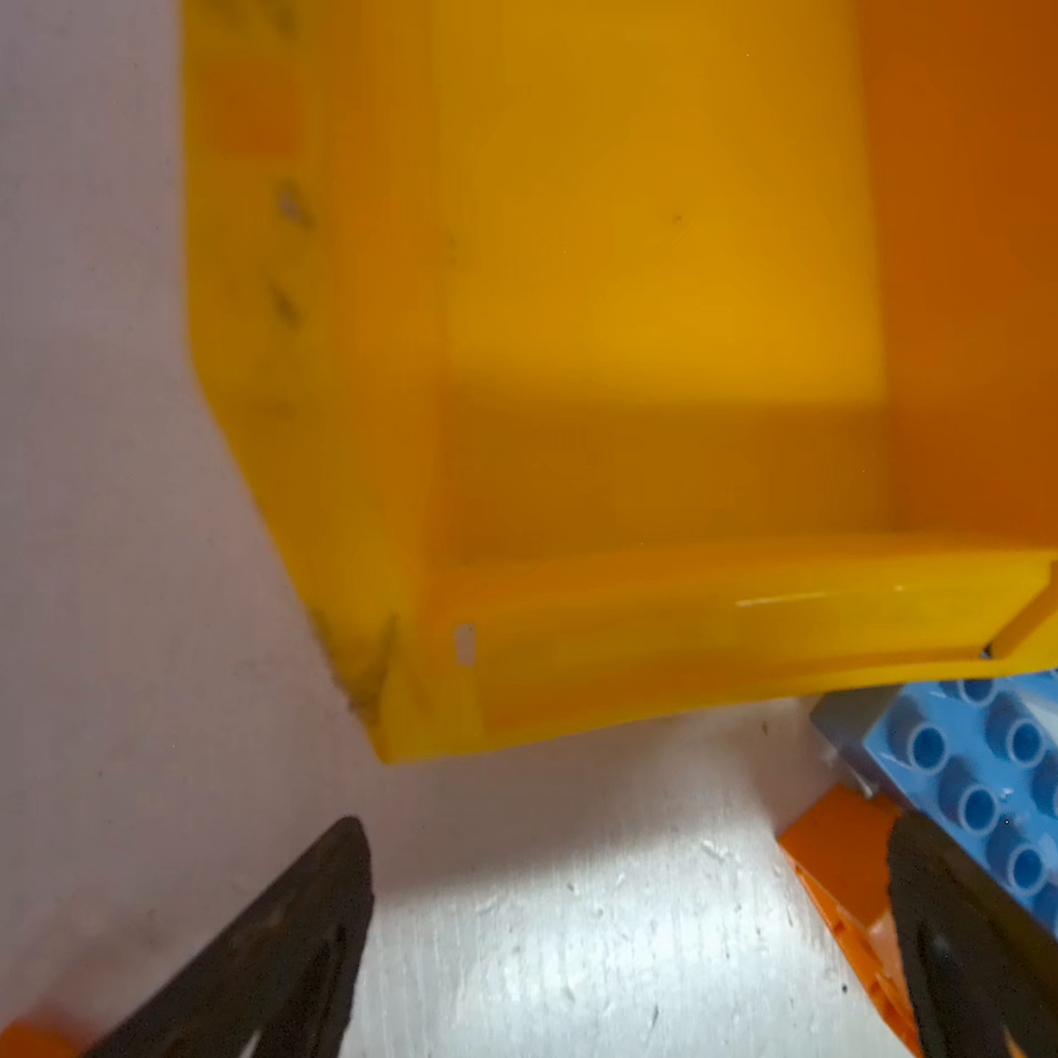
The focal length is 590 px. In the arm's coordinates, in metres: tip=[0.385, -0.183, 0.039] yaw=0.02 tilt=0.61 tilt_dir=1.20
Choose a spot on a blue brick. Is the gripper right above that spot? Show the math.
Blue brick: pixel (997, 797)
Going straight down, the gripper lands at: (586, 797)
Offset right in the picture ≈ 0.081 m
Offset up in the picture ≈ -0.002 m
Picture right, in the arm's axes = (cos(yaw), sin(yaw)) = (cos(0.02), sin(0.02)) = (1.000, 0.020)
Picture up, in the arm's axes = (-sin(yaw), cos(yaw)) = (-0.020, 1.000)
Move = offset right × picture right + offset up × picture up = 0.081 × (1.000, 0.020) + (-0.002) × (-0.020, 1.000) = (0.081, 0.000) m
Goal = tip + move = (0.385, -0.183) + (0.081, 0.000) = (0.466, -0.183) m
Length of the move = √(0.081² + 0.000²) = 0.081 m
Lined up (within 0.02 m)? 0.081 ≥ 0.02, so no
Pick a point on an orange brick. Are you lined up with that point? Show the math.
Orange brick: pixel (841, 862)
Going straight down, the gripper lands at: (586, 797)
Offset right in the picture ≈ 0.048 m
Offset up in the picture ≈ -0.011 m
Picture right, in the arm's axes = (cos(yaw), sin(yaw)) = (cos(0.02), sin(0.02)) = (1.000, 0.020)
Picture up, in the arm's axes = (-sin(yaw), cos(yaw)) = (-0.020, 1.000)
Move = offset right × picture right + offset up × picture up = 0.048 × (1.000, 0.020) + (-0.011) × (-0.020, 1.000) = (0.048, -0.010) m
Goal = tip + move = (0.385, -0.183) + (0.048, -0.010) = (0.433, -0.193) m
Length of the move = √(0.048² + (-0.010)²) = 0.049 m
Lined up (within 0.02 m)? 0.049 ≥ 0.02, so no
